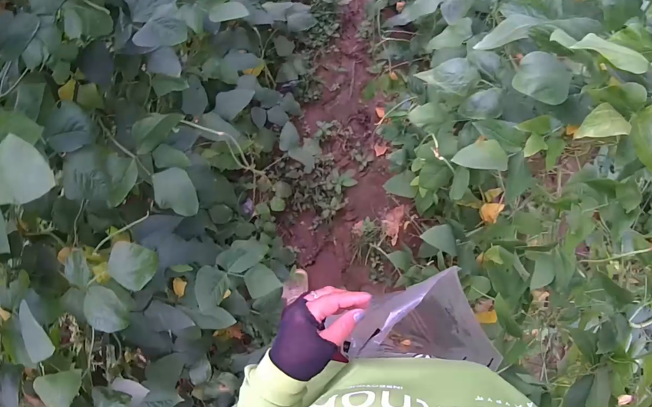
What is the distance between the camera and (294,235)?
1431 mm

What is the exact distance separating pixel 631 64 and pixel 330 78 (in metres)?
1.601

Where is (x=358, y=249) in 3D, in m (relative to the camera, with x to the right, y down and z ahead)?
(0.137, 0.197, 1.386)

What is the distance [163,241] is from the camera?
2.262 feet

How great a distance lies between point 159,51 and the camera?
24.25 inches

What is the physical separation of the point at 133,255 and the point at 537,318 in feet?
2.700

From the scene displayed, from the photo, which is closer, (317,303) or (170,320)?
(317,303)

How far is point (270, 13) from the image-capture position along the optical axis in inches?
43.56

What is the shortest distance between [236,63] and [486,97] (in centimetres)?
82.2

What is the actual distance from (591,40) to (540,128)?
0.881ft

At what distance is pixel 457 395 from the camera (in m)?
0.289

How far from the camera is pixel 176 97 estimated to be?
83.5 centimetres

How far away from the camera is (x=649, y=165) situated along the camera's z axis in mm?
238

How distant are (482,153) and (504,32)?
216 mm

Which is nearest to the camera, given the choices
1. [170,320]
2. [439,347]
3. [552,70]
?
[552,70]

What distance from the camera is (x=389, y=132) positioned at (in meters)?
1.156

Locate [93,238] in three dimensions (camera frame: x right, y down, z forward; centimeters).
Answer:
(-58.9, 7.6, 67.1)

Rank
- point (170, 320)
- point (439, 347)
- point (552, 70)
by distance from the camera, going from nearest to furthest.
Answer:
point (552, 70), point (439, 347), point (170, 320)

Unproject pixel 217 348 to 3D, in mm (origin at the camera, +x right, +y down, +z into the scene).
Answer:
(-376, 468, 978)

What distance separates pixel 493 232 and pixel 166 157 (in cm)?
81.6

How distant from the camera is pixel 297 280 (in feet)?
4.024

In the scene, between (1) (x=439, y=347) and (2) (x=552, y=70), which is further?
(1) (x=439, y=347)
